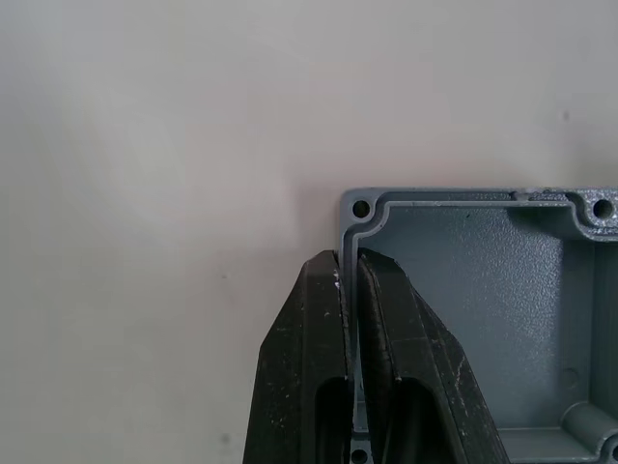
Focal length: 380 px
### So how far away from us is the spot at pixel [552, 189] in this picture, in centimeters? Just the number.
8.6

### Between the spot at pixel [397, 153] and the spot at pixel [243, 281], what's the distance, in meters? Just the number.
0.057

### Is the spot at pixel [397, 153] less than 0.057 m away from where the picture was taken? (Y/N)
N

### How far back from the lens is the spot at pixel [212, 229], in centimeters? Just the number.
10.7

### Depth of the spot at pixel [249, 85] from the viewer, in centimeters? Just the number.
10.5

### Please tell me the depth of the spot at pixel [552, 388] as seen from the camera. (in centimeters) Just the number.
10.1

